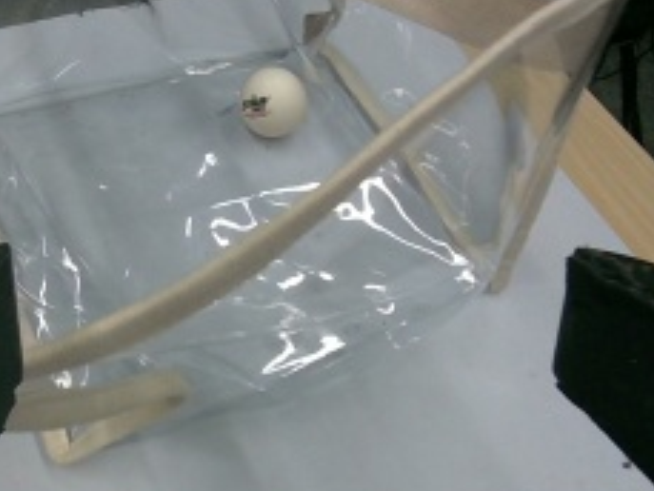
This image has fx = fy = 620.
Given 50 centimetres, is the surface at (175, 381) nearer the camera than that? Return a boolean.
True
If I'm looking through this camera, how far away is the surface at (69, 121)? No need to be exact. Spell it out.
Thirty-five centimetres.
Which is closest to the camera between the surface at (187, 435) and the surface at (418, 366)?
The surface at (187, 435).
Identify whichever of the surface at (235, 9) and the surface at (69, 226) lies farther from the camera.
The surface at (235, 9).
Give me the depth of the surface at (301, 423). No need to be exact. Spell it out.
Twenty-nine centimetres.
